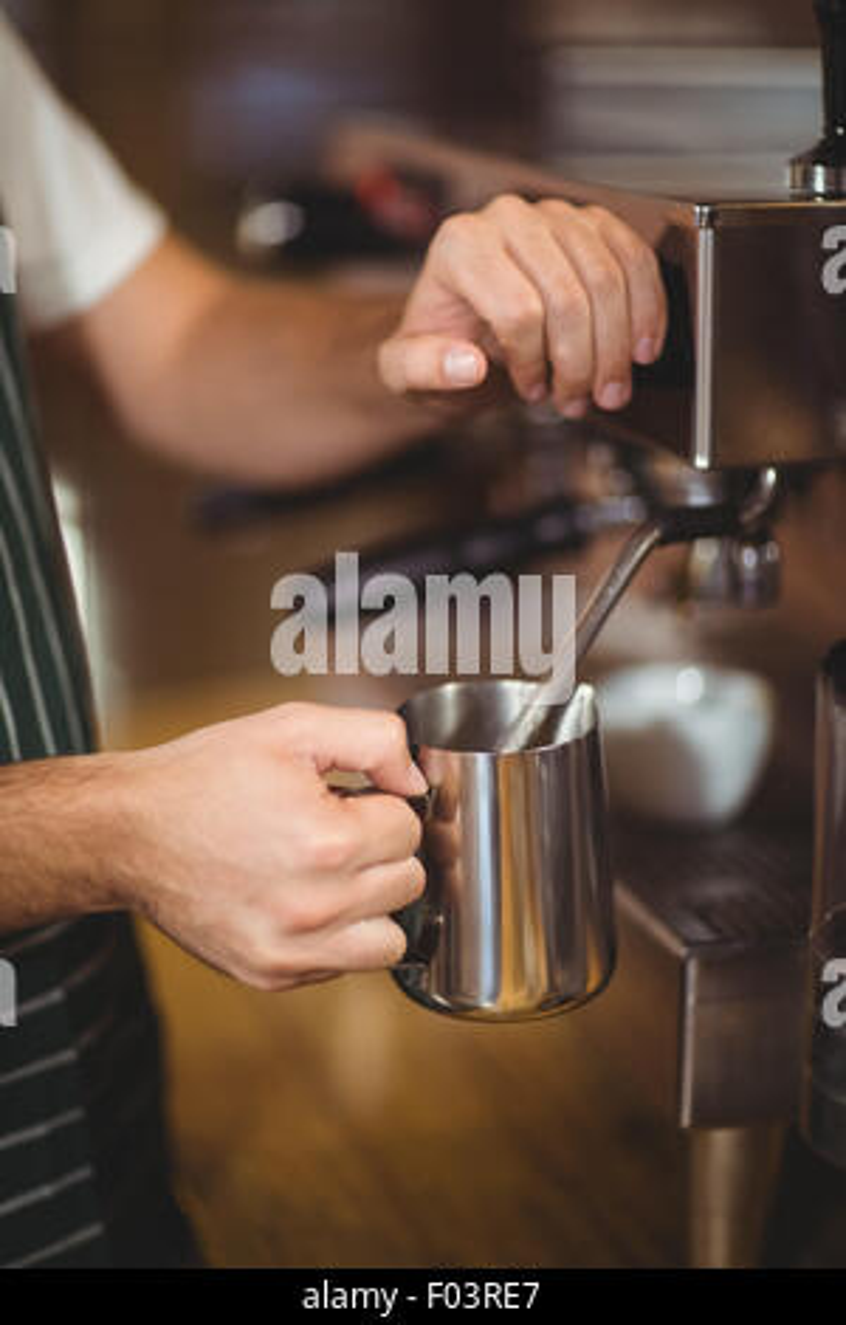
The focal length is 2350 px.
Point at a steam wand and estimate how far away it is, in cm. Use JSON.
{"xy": [624, 576], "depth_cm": 84.1}
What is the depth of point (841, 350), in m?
0.824
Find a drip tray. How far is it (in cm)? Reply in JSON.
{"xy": [712, 971], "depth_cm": 94.1}
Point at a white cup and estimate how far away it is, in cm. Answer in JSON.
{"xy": [686, 740], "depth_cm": 104.7}
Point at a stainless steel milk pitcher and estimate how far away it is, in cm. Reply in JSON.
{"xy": [509, 858], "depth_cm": 81.8}
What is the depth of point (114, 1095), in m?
1.089
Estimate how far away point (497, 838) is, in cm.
81.7
